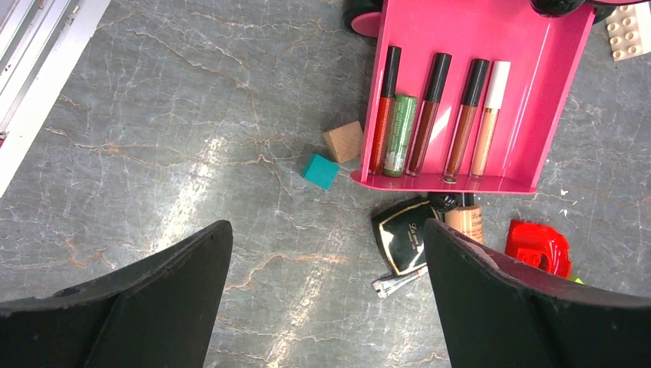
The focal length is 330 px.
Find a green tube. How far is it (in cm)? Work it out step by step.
Pixel: (405, 103)
Edges: (393, 176), (406, 96)
Size in pixels = sqrt((406 - 393)**2 + (176 - 96)**2) = 81 px
Actual size ~ 6.7 cm
Depth = focal length * actual size / size in pixels = 330 * 6.7 / 81 = 27.3 cm
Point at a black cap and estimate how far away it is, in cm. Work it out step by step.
Pixel: (441, 60)
Edges: (432, 101), (443, 53)
Size in pixels = sqrt((443 - 432)**2 + (101 - 53)**2) = 49 px
Actual size ~ 3.8 cm
Depth = focal length * actual size / size in pixels = 330 * 3.8 / 49 = 25.6 cm
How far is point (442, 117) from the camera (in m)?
0.288
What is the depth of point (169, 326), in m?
0.091
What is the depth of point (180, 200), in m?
0.295
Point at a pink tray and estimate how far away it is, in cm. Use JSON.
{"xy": [494, 30], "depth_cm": 27.2}
